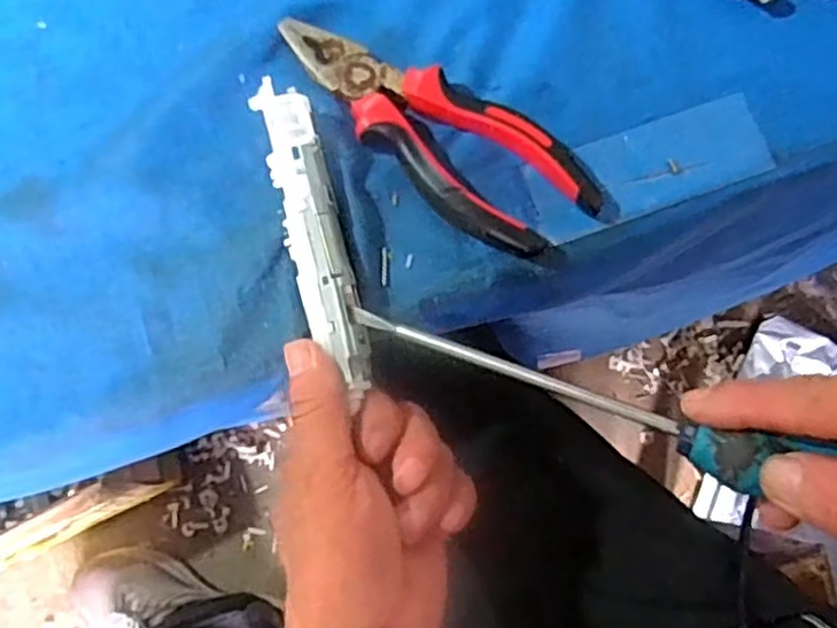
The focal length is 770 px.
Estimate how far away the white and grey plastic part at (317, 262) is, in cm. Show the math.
Opposite edges: (270, 79), (357, 408)
Physical size across the view ≈ 14.7 cm
Size in pixels = √((357 − 270)² + (408 − 79)²) = 340 px
Depth = focal length × physical size / size in pixels = 770 × 14.7 / 340 = 33.3 cm
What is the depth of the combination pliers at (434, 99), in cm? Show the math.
Opposite edges: (278, 24), (614, 220)
Physical size across the view ≈ 17.8 cm
Size in pixels = √((614 − 278)² + (220 − 24)²) = 389 px
Depth = focal length × physical size / size in pixels = 770 × 17.8 / 389 = 35.2 cm
